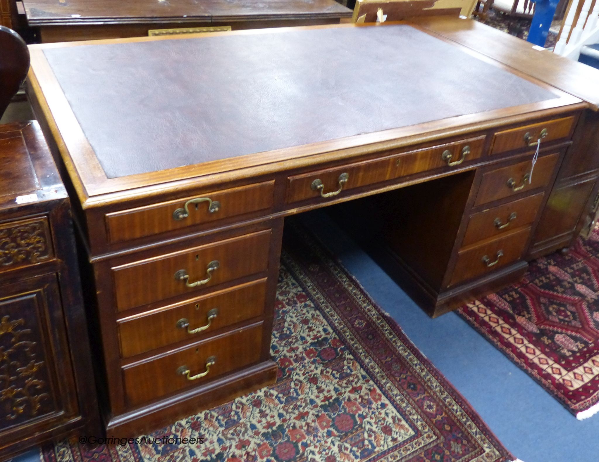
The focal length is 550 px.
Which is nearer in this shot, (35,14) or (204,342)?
(204,342)

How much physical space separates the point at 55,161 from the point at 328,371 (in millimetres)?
1101

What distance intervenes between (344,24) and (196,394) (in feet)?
5.18

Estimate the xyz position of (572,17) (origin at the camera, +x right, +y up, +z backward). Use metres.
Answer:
(2.11, 1.65, -4.23)

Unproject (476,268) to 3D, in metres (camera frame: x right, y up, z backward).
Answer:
(0.70, -0.15, -2.14)

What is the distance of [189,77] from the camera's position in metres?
1.64

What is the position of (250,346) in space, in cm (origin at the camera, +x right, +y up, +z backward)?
(-15, -35, -167)

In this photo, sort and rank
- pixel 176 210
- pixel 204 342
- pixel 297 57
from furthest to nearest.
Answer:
pixel 297 57
pixel 204 342
pixel 176 210

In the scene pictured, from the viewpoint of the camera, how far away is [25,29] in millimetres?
2371

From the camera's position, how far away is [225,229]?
135cm

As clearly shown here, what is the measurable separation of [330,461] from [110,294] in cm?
83

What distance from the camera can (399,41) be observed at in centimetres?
214

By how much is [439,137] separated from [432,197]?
1.66ft

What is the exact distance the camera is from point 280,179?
4.41 feet

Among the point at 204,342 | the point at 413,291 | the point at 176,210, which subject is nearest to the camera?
the point at 176,210

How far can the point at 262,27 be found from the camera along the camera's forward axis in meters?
2.57

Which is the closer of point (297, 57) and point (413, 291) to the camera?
point (297, 57)

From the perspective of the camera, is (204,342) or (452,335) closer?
(204,342)

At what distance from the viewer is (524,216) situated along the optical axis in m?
2.09

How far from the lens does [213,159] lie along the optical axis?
1.28 m

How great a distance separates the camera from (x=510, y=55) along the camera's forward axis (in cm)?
214

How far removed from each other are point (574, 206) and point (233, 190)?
1723 millimetres

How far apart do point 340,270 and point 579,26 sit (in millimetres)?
2674
